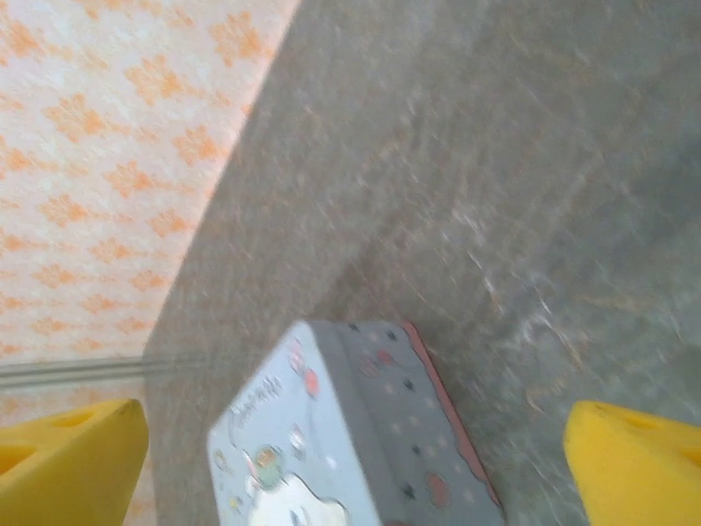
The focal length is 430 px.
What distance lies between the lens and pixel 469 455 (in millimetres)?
217

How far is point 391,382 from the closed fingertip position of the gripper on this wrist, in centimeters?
13.1

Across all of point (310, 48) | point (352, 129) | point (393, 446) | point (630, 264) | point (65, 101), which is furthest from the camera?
point (65, 101)

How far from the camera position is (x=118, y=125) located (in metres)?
0.467

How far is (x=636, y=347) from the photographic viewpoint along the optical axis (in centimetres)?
16.7

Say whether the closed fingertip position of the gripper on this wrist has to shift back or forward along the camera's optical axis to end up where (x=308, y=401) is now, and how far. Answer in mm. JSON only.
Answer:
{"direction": "forward", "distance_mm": 119}

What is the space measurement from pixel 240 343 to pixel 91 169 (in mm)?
272

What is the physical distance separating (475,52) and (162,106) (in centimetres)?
36.4

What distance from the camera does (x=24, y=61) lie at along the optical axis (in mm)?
390

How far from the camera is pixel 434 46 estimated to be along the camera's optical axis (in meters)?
0.263

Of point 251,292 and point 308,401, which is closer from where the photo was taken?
point 308,401

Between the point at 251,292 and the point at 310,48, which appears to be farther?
the point at 251,292

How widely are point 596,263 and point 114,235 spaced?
601 mm

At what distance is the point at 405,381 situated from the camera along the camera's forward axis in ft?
0.742

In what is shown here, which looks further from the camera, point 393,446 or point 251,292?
point 251,292

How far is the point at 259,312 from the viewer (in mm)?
433

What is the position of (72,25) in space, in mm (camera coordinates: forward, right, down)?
(380, -253, -209)

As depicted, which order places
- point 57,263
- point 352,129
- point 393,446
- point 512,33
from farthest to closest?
point 57,263, point 352,129, point 512,33, point 393,446

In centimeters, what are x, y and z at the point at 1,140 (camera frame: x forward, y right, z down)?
(44.0, -36.7, -12.3)

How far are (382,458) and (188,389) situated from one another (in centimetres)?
49.1

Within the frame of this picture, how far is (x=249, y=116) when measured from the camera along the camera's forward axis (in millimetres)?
485

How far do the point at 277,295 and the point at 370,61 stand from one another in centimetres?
21.8

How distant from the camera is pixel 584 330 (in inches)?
7.19

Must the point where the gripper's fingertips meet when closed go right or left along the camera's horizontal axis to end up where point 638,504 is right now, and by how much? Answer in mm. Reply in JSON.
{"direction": "right", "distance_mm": 47}

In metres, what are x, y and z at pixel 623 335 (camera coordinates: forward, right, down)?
(0.170, 0.108, 0.031)

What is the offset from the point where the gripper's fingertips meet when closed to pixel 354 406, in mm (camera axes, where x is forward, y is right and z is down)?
(104, -1, 33)

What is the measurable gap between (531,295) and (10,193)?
569 mm
